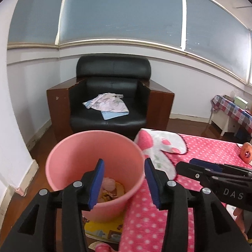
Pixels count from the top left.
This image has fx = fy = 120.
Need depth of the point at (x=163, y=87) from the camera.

36 inches

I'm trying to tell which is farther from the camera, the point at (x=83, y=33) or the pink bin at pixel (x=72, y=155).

the point at (x=83, y=33)

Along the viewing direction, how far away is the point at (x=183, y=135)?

15 inches

